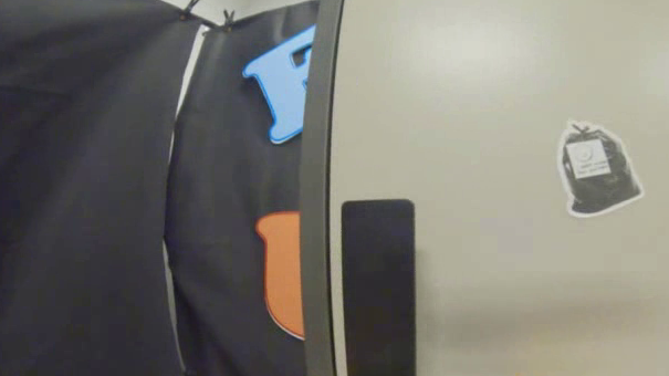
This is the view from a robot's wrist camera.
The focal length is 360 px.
Prompt: Find the distance between the black vertical handle at (377,334) and the camera. No need to be exact. Tell me briefly.
Response: 142 mm or so.

Prompt: Between pixel (146,213) and pixel (455,131), what's closest to the camera? Answer in a sentence.
Response: Pixel (455,131) is nearer.

Prompt: Estimate the camera's range to pixel (262,2). No need to be exact. Answer in a sentence.
Response: I'd say 1099 mm.

Prompt: What distance is pixel (430,66) from the camera at? No need to be exact. Answer in a sentence.
Response: The camera is 185 mm from pixel (430,66).

